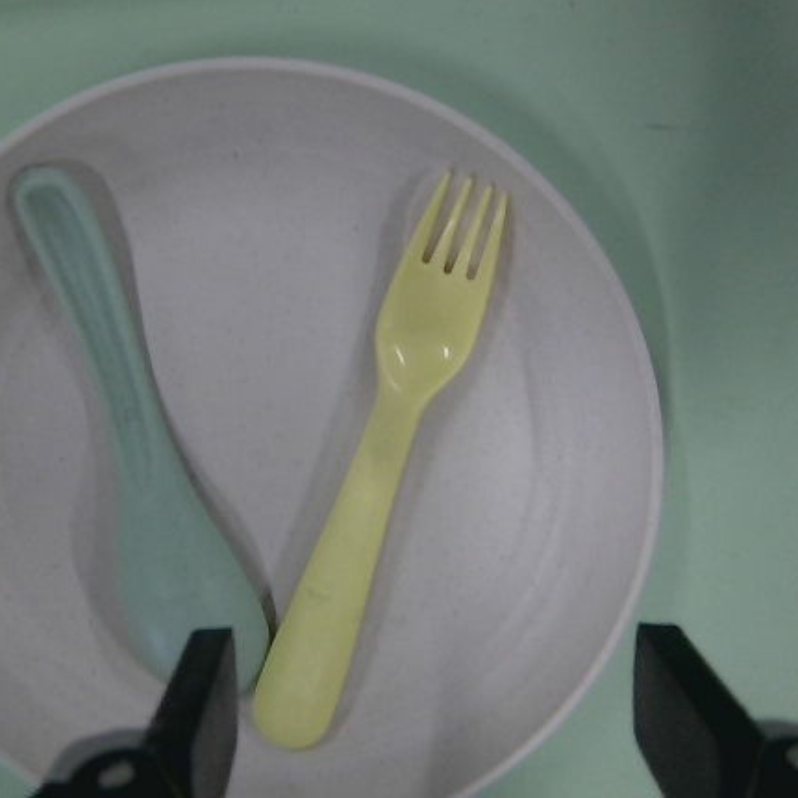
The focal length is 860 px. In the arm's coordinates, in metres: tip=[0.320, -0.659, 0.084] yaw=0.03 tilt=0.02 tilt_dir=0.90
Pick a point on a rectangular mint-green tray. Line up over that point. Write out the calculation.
Rectangular mint-green tray: pixel (728, 84)
Spot straight below the gripper: (411, 543)
Error right in the image: about 0.084 m
Error up in the image: about 0.121 m
Image right, in the arm's axes = (cos(yaw), sin(yaw)) = (cos(0.03), sin(0.03)) = (1.000, 0.030)
Image up, in the arm's axes = (-sin(yaw), cos(yaw)) = (-0.030, 1.000)
Move = error right * image right + error up * image up = 0.084 * (1.000, 0.030) + 0.121 * (-0.030, 1.000) = (0.080, 0.124) m
Goal = tip + move = (0.320, -0.659) + (0.080, 0.124) = (0.400, -0.535) m
Length of the move = sqrt(0.080^2 + 0.124^2) = 0.148 m
Lined up before moving (within 0.02 m)? 0.148 >= 0.02, so no
